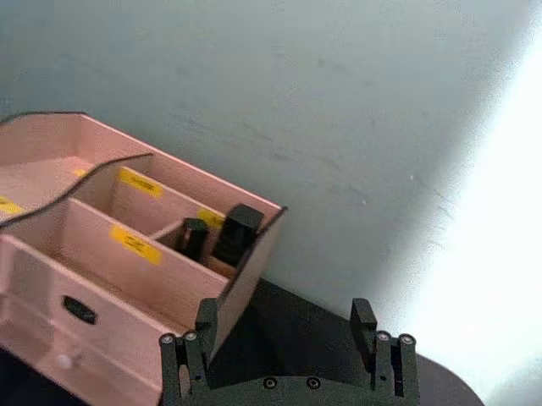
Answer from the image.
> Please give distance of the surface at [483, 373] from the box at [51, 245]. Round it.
Approximately 54 cm.
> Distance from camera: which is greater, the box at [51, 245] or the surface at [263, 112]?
The surface at [263, 112].
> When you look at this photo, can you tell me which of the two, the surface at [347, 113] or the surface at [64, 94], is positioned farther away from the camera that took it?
The surface at [64, 94].
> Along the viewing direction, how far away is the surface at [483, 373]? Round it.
Approximately 44 cm.
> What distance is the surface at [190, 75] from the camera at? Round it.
Approximately 43 cm.
